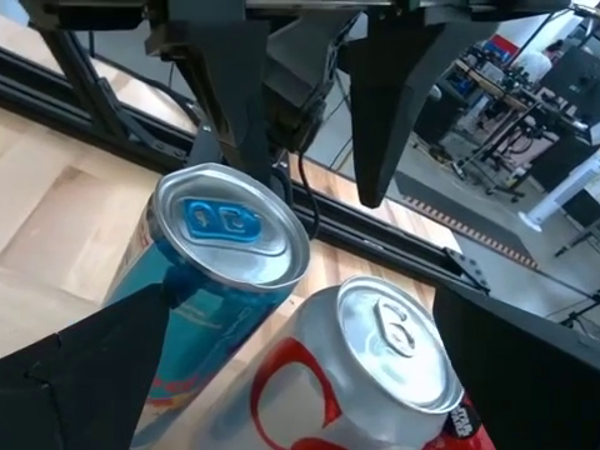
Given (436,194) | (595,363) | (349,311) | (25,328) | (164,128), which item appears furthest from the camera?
(436,194)

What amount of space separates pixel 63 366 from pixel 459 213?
11.551 feet

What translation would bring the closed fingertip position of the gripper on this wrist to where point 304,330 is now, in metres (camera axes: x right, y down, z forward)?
(-0.001, 0.017, 0.030)

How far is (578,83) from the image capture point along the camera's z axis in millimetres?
3701

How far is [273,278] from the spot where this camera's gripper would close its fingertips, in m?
0.015

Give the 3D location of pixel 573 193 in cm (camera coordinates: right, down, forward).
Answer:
(253.3, -29.7, 393.3)

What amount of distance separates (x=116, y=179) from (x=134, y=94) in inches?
6.87

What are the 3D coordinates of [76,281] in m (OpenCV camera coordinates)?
(-0.157, 0.040, 0.272)

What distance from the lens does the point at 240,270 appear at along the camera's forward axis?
11.3 centimetres

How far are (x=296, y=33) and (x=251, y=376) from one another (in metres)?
0.296

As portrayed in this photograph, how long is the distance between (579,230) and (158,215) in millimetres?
4855

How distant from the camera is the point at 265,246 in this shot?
0.126 metres

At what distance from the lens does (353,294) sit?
0.152 meters

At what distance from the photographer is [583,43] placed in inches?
149.22

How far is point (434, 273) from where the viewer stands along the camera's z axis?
542 mm

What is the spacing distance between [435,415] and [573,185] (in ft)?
14.848

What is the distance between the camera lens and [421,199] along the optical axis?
122.88 inches

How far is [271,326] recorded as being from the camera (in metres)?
0.340

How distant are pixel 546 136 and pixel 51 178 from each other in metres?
4.400

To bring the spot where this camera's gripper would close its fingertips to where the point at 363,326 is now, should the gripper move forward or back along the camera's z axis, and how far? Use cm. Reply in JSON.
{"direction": "forward", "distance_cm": 3.1}

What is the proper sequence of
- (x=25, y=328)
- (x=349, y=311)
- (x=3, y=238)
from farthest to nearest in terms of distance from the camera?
1. (x=3, y=238)
2. (x=25, y=328)
3. (x=349, y=311)

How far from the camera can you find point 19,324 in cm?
19.9

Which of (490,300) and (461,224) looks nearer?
(490,300)

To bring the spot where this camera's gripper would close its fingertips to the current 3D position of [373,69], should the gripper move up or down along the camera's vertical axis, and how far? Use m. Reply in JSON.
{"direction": "up", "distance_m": 0.084}

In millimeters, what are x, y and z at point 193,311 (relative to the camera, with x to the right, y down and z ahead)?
(-30, 24, 112)

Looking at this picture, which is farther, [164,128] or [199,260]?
[164,128]

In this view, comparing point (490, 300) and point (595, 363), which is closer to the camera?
point (595, 363)
